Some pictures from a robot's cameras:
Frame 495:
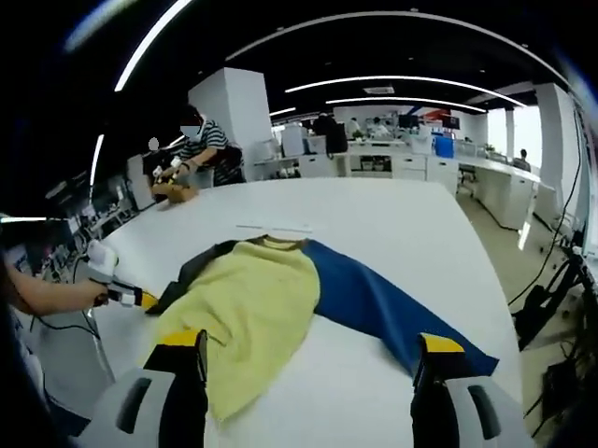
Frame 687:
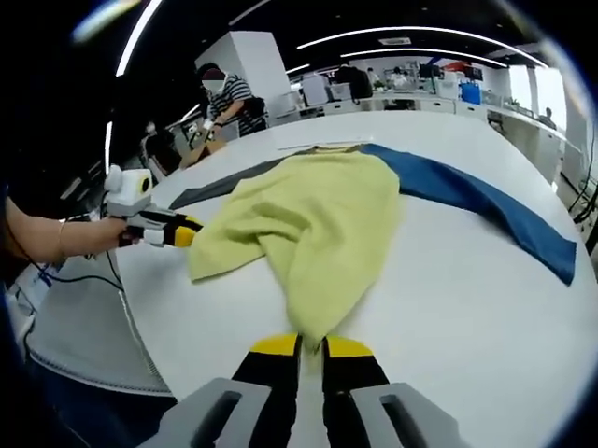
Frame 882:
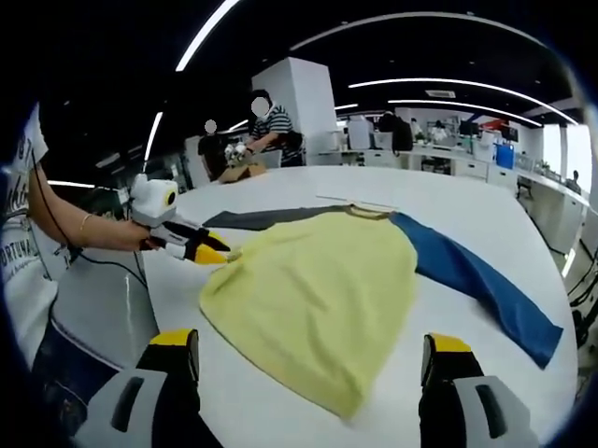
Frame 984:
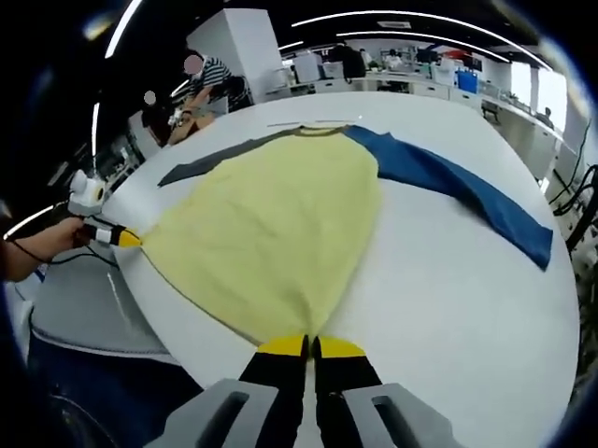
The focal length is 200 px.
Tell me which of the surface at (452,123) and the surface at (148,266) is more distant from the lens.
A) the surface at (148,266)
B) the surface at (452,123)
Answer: B
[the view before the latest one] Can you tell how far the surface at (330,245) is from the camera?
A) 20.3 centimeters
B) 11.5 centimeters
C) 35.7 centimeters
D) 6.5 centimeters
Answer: C
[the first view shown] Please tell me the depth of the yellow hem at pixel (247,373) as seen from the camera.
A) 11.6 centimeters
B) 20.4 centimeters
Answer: B
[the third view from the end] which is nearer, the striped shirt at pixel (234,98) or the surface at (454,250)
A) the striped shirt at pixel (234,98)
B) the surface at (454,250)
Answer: B
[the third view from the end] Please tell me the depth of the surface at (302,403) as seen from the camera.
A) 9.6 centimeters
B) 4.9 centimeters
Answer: A
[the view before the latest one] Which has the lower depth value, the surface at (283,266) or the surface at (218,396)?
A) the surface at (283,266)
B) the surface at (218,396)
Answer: B
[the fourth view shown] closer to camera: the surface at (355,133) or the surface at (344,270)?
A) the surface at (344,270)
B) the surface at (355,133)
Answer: A
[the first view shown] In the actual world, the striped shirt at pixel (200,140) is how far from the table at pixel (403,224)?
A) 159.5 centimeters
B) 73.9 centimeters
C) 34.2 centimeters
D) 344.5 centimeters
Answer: A
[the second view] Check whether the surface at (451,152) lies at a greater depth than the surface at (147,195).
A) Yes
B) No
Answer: A
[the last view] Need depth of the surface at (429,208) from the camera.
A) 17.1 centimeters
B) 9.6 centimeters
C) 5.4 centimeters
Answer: A
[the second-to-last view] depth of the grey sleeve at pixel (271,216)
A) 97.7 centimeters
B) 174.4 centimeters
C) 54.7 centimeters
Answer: C
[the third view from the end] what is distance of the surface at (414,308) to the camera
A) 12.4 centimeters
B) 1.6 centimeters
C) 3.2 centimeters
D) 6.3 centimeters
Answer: A
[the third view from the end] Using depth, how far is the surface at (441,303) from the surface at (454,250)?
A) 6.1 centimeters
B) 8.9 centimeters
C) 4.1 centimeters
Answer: A
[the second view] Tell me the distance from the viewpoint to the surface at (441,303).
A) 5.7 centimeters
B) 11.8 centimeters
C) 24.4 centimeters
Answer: B
